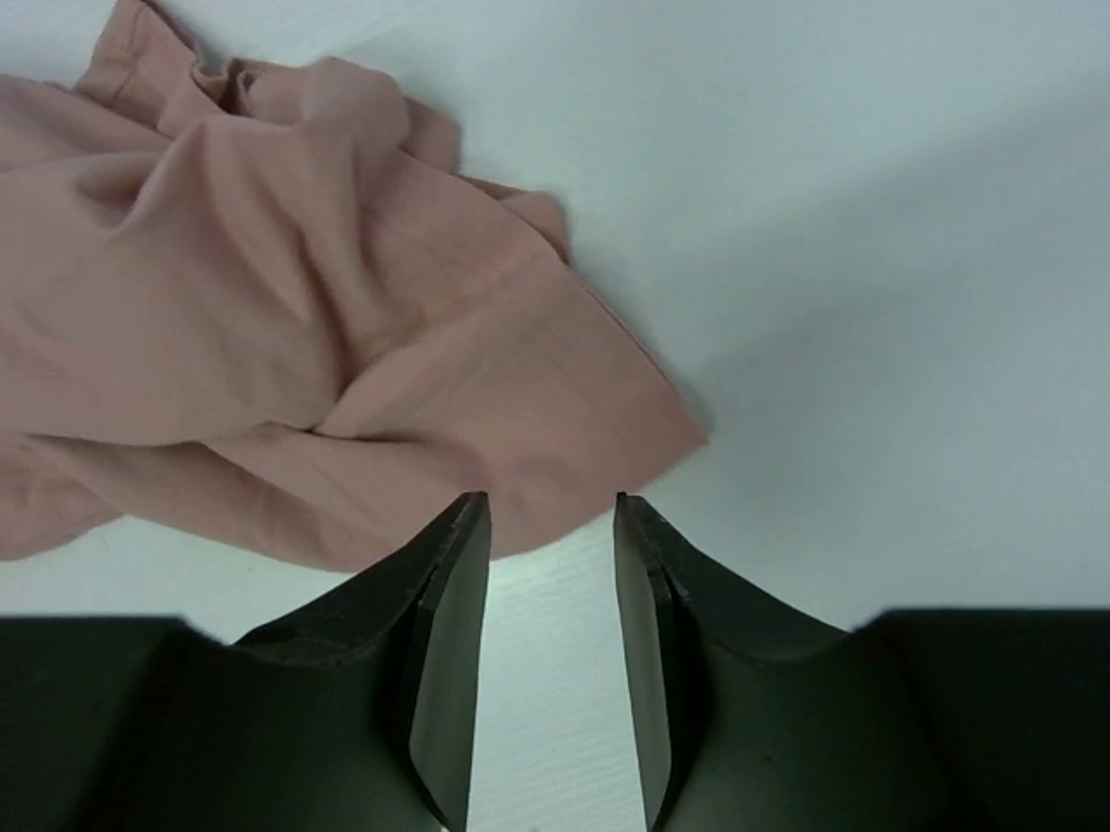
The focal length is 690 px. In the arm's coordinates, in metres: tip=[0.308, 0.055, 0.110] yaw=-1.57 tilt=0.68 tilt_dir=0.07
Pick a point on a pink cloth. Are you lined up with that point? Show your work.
Pink cloth: pixel (283, 333)
Going straight down, the gripper lands at: (570, 417)
Offset right in the image ≈ -0.097 m
Offset up in the image ≈ 0.033 m
Image right, in the arm's axes = (cos(yaw), sin(yaw)) = (cos(-1.57), sin(-1.57)) = (0.001, -1.000)
Image up, in the arm's axes = (-sin(yaw), cos(yaw)) = (1.000, 0.001)
Move = offset right * image right + offset up * image up = -0.097 * (0.001, -1.000) + 0.033 * (1.000, 0.001) = (0.033, 0.097) m
New position = tip + move = (0.308, 0.055) + (0.033, 0.097) = (0.341, 0.152) m
Distance to move = sqrt(0.033^2 + 0.097^2) = 0.102 m
Lined up (within 0.02 m)? 0.102 >= 0.02, so no
